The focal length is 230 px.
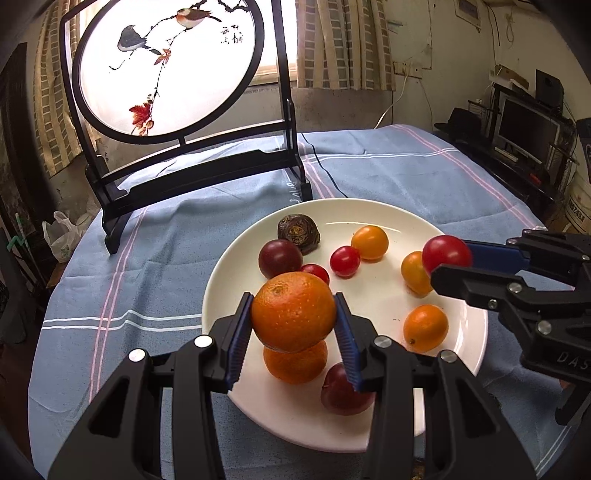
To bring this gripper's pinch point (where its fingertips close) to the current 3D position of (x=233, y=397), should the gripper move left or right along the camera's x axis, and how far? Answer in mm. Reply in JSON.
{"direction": "left", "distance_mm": 39}

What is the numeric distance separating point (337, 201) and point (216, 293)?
6.86 inches

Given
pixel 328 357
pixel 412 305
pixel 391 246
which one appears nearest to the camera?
pixel 328 357

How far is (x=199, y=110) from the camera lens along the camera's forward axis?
275 millimetres

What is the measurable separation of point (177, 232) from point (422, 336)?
0.321m

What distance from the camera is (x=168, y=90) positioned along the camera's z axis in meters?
0.237

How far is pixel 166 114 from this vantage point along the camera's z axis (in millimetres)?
259

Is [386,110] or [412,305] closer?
[412,305]

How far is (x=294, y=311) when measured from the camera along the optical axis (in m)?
0.096

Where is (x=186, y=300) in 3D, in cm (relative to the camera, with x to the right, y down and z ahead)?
(-11.5, 6.3, 22.3)

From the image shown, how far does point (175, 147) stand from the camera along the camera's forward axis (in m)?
0.298

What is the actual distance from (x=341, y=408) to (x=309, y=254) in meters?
0.163

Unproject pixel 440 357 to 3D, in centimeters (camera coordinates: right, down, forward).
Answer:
(5.4, 4.2, 6.3)

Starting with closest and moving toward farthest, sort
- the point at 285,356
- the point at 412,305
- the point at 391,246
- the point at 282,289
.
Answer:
1. the point at 282,289
2. the point at 285,356
3. the point at 412,305
4. the point at 391,246

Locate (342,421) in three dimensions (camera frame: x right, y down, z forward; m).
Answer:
(0.036, 0.126, 0.121)

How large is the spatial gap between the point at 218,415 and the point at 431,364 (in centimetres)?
15.9

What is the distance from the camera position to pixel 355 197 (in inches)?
13.25

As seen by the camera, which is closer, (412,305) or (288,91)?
(412,305)

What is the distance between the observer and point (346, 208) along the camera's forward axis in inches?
10.55

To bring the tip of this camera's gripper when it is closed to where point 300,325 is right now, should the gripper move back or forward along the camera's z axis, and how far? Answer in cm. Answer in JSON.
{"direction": "back", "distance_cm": 3.7}

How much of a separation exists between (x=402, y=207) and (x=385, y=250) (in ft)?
0.420

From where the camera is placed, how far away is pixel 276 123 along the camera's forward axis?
31.7 cm

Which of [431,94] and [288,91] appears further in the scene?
[431,94]

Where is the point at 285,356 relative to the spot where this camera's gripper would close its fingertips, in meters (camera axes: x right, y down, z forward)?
(-0.004, 0.039, 0.005)

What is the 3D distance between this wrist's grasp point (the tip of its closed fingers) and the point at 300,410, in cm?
8.6

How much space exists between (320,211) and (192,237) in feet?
0.582

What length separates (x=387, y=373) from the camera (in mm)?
60
